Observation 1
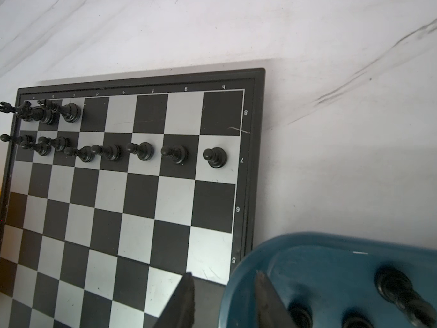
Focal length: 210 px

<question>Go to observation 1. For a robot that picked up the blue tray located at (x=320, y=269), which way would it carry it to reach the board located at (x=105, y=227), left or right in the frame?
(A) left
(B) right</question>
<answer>(A) left</answer>
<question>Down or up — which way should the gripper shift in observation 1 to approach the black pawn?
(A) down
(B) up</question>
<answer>(B) up</answer>
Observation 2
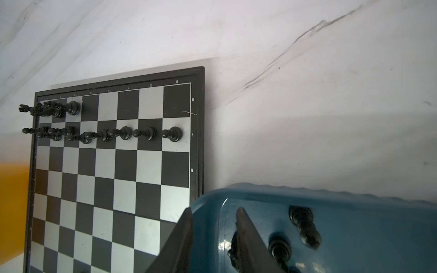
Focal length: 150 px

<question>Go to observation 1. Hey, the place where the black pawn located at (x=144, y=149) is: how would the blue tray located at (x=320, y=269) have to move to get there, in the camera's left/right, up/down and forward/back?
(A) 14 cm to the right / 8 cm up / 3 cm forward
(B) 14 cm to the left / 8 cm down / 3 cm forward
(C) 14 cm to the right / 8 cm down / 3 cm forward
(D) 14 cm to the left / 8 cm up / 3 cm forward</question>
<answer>(D) 14 cm to the left / 8 cm up / 3 cm forward</answer>
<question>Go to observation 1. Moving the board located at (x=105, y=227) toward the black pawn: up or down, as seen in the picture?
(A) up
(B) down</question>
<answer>(A) up</answer>
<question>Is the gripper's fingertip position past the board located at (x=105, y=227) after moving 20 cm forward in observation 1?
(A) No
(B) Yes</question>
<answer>(B) Yes</answer>
